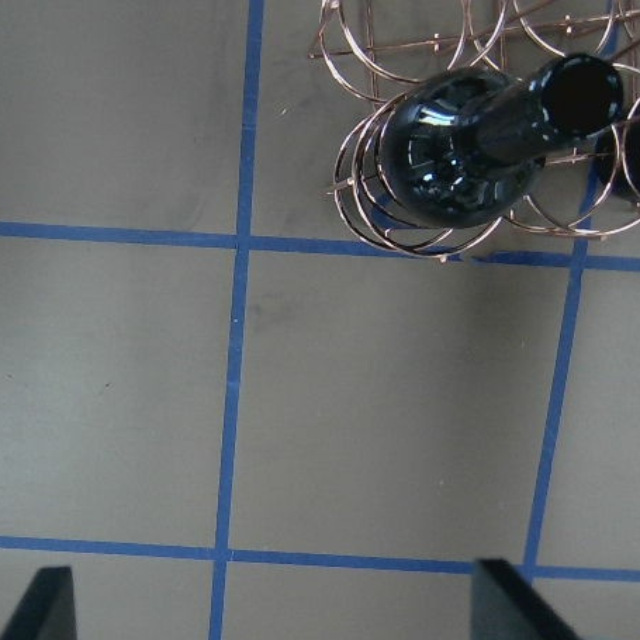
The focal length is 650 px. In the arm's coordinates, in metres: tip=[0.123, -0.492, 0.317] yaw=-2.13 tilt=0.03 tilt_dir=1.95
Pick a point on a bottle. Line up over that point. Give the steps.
Bottle: at (467, 139)
Going straight down, the gripper lands at: (245, 366)
Gap right in the picture ~ 0.087 m
Gap up in the picture ~ 0.124 m
Picture right, in the arm's axes = (cos(yaw), sin(yaw)) = (cos(-2.13), sin(-2.13)) = (-0.531, -0.848)
Picture up, in the arm's axes = (-sin(yaw), cos(yaw)) = (0.848, -0.531)
Move = gap right * picture right + gap up * picture up = 0.087 * (-0.531, -0.848) + 0.124 * (0.848, -0.531) = (0.059, -0.140) m
Goal = tip + move = (0.123, -0.492) + (0.059, -0.140) = (0.182, -0.632) m
Length of the move = sqrt(0.059**2 + (-0.140)**2) = 0.152 m
Lined up before moving (within 0.02 m)? 0.152 >= 0.02, so no
